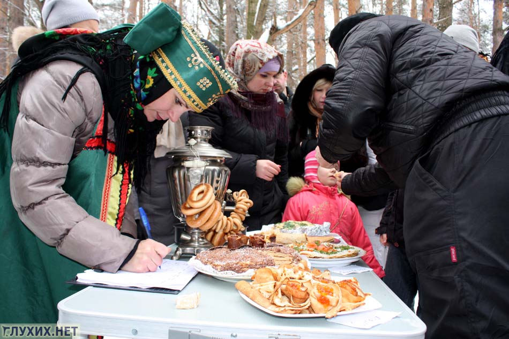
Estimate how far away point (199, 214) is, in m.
1.38
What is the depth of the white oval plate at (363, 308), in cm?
90.1
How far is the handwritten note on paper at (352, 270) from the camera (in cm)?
131.6
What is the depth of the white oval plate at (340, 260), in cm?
134.8
